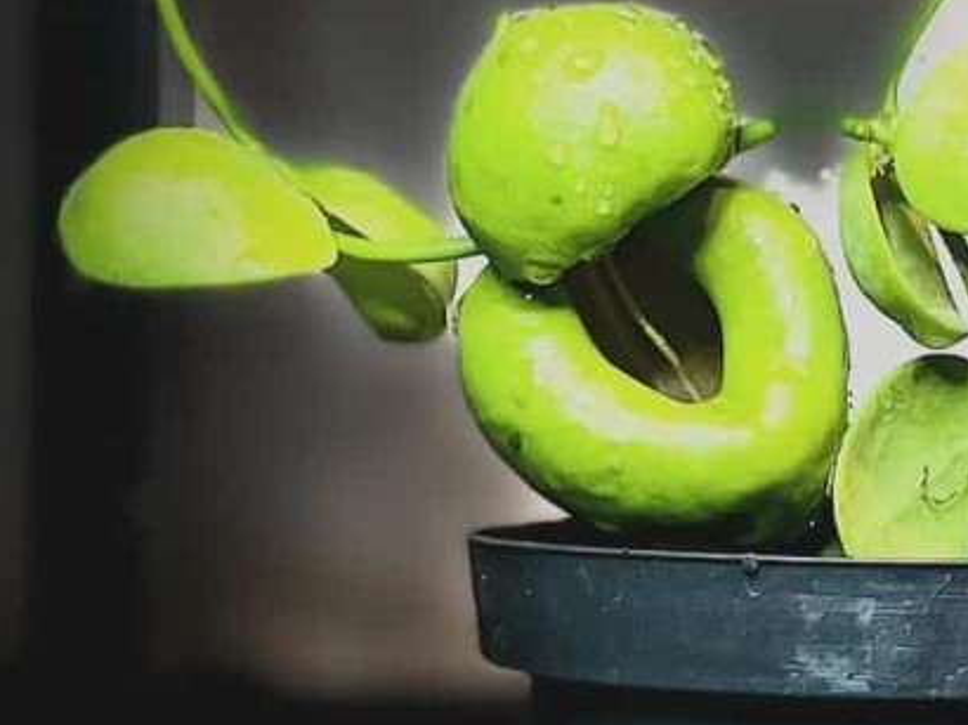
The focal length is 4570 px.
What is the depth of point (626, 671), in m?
0.532
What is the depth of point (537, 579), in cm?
54.2
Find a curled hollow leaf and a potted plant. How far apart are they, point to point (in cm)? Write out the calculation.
Curled hollow leaf: at (648, 426), depth ≈ 53.3 cm
Potted plant: at (924, 544), depth ≈ 55.2 cm
Difference in the image plane ≈ 3.6 cm
Depth difference = 55.2 - 53.3 = 1.9 cm
Straight-line distance = sqrt(difference in the image plane^2 + depth difference^2) = sqrt(3.6^2 + 1.9^2) = 4.1 cm
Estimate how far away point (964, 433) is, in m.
0.557
